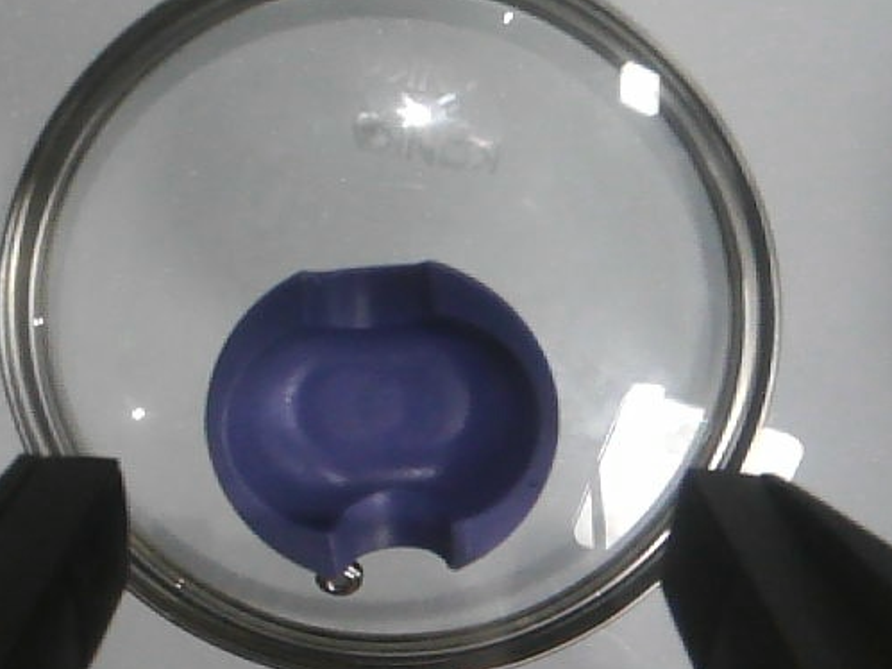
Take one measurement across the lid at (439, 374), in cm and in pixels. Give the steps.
Physical span ≈ 17.8 cm
Opposite edges: (165, 3), (615, 611)
Apparent span = sqrt((615 - 165)^2 + (611 - 3)^2) = 756 px
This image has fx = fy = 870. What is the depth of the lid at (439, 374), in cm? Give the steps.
Depth = focal length * physical span / apparent span = 870 * 17.8 / 756 = 20.5 cm
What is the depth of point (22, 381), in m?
0.21
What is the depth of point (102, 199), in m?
0.20
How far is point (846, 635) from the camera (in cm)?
7.8
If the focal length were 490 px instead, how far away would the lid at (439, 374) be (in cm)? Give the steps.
Depth = focal length * physical span / apparent span = 490 * 17.8 / 756 = 11.5 cm
